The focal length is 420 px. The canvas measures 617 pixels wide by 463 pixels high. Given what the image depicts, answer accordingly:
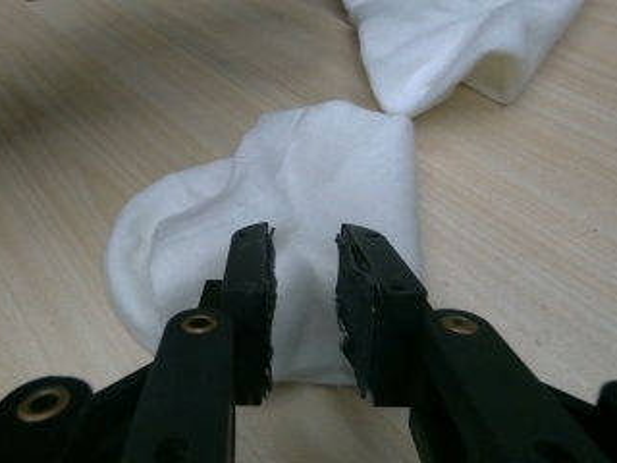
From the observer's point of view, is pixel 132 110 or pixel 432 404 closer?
pixel 432 404

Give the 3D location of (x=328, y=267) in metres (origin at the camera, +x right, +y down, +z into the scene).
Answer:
(0.004, 0.008, 0.099)

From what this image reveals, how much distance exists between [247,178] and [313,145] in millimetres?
20

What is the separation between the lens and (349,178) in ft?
0.355

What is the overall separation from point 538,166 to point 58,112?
18.9cm

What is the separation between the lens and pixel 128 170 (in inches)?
6.13

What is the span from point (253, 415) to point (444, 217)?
85 millimetres

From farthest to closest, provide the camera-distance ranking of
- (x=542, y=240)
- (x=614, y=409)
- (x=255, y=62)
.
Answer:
(x=255, y=62), (x=542, y=240), (x=614, y=409)

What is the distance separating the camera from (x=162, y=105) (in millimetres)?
170

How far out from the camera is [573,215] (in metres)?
0.138

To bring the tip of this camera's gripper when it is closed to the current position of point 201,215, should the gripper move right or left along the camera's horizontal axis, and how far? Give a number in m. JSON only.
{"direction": "left", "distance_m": 0.026}

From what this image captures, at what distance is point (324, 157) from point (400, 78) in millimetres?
61

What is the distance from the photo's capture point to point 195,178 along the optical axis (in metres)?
0.138

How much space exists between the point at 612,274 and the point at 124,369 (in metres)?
0.145

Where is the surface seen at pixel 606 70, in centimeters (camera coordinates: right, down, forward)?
(10.8, -5.9, 16.4)

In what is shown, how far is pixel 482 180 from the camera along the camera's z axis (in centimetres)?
14.5

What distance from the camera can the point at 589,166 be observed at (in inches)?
5.73

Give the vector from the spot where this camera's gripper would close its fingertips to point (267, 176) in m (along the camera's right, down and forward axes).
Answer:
(-0.009, -0.023, 0.000)

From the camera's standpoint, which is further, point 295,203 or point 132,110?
point 132,110

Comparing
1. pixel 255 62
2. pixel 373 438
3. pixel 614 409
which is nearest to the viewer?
pixel 614 409

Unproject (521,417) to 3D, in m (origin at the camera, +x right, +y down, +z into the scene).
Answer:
(0.025, 0.022, 0.051)

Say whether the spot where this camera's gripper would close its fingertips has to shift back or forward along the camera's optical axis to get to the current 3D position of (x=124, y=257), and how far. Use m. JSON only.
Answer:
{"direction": "forward", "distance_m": 0.020}

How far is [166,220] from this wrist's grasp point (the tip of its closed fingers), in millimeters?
43

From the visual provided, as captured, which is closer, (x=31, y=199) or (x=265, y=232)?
(x=265, y=232)

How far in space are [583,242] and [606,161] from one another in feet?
0.107

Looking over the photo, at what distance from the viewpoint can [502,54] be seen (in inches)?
5.51

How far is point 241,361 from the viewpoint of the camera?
0.073 m
